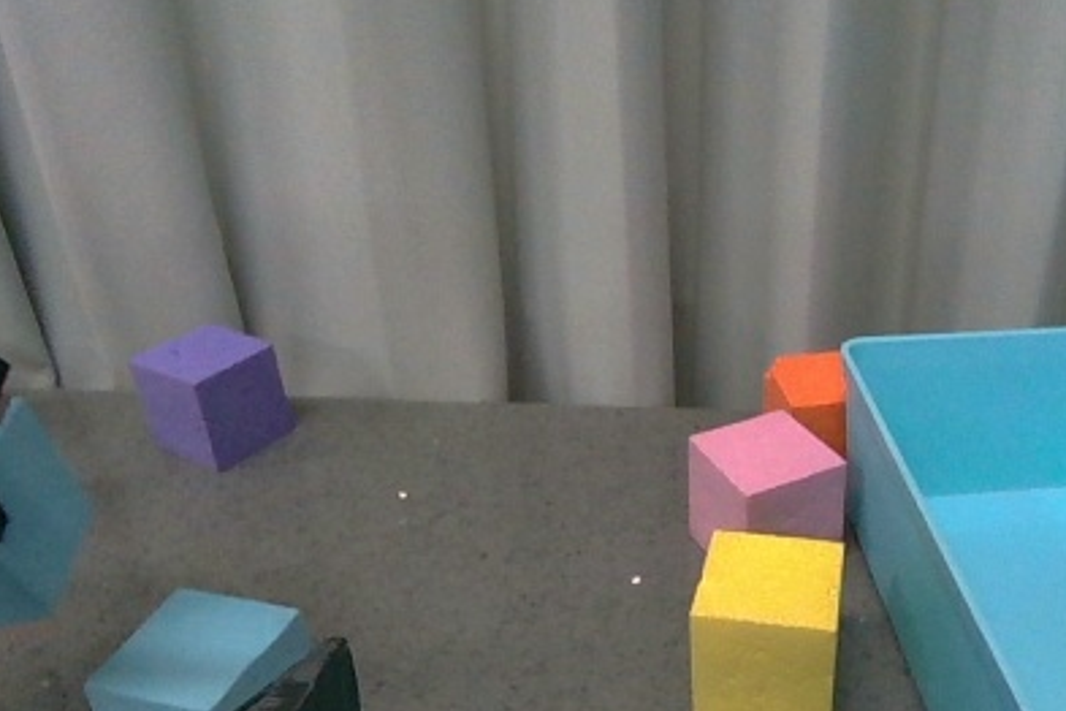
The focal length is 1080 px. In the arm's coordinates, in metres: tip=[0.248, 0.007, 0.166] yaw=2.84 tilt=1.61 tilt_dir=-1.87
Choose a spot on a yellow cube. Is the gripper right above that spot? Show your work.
Yellow cube: at (763, 617)
Going straight down, the gripper lands: below the image
Gap right in the image ≈ 0.014 m
Gap up in the image ≈ 0.262 m
Image right, in the arm's axes = (cos(yaw), sin(yaw)) = (cos(2.84), sin(2.84)) = (-0.955, 0.297)
Image up, in the arm's axes = (-sin(yaw), cos(yaw)) = (-0.297, -0.955)
Move = gap right × image right + gap up × image up = 0.014 × (-0.955, 0.297) + 0.262 × (-0.297, -0.955) = (-0.091, -0.246) m
New position = tip + move = (0.248, 0.007) + (-0.091, -0.246) = (0.157, -0.239) m
Length of the move = √((-0.091)² + (-0.246)²) = 0.262 m
Lined up (within 0.02 m)? 0.262 ≥ 0.02, so no
